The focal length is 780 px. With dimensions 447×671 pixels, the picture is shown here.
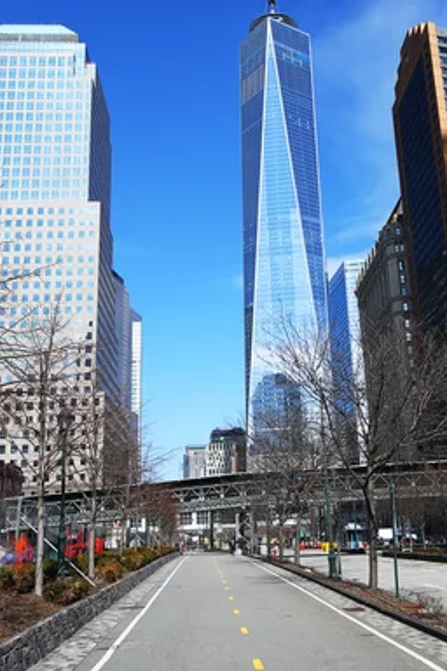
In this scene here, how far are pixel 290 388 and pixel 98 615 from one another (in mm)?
21476

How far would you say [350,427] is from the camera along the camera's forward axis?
1225 inches

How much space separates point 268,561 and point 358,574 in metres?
19.1

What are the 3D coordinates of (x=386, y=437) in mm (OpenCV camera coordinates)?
(6751, 4209, 32667)

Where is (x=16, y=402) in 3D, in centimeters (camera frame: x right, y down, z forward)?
(-686, 222, 2628)

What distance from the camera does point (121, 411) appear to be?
151ft

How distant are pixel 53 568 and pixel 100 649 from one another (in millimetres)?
10986

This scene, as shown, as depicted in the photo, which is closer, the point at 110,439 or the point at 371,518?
the point at 371,518

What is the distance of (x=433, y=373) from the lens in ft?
91.0

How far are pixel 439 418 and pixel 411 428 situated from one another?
18.6 feet

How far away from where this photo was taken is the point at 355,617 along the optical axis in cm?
2173

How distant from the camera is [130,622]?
853 inches

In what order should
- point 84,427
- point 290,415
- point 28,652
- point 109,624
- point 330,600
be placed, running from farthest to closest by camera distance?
point 290,415
point 84,427
point 330,600
point 109,624
point 28,652

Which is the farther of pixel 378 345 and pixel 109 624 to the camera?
pixel 378 345

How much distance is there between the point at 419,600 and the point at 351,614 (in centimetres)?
206

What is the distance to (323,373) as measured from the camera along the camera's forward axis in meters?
34.2

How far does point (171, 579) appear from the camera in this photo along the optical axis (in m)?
43.4

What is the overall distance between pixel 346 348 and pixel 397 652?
2408 centimetres

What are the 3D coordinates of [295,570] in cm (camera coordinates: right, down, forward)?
(417, 1345, 4604)

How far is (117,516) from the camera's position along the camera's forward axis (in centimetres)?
8023

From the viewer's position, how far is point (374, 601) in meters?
24.2

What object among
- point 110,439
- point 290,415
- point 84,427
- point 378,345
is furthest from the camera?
point 290,415

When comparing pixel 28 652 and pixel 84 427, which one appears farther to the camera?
pixel 84 427
